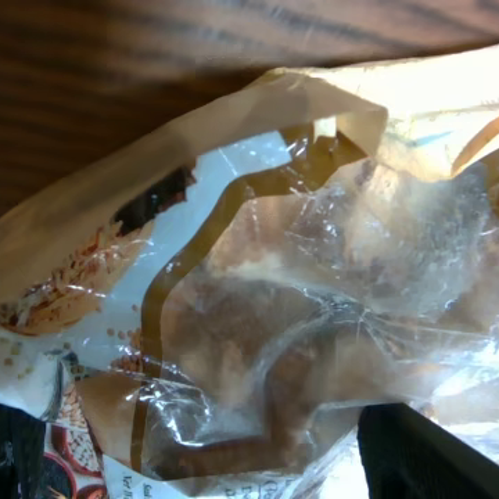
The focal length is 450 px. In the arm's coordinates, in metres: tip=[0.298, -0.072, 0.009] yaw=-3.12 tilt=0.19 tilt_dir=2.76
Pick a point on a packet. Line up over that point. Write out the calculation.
Packet: at (351, 247)
Spot straight below the gripper: (191, 409)
Error right in the image ~ 0.031 m
Error up in the image ~ 0.035 m
Image right, in the arm's axes = (cos(yaw), sin(yaw)) = (cos(-3.12), sin(-3.12)) = (-1.000, -0.022)
Image up, in the arm's axes = (-sin(yaw), cos(yaw)) = (0.022, -1.000)
Move = error right * image right + error up * image up = 0.031 * (-1.000, -0.022) + 0.035 * (0.022, -1.000) = (-0.030, -0.036) m
Goal = tip + move = (0.298, -0.072) + (-0.030, -0.036) = (0.268, -0.108) m
Length of the move = sqrt((-0.030)**2 + (-0.036)**2) = 0.047 m
Lined up before the move (within 0.02 m)? 0.047 >= 0.02, so no
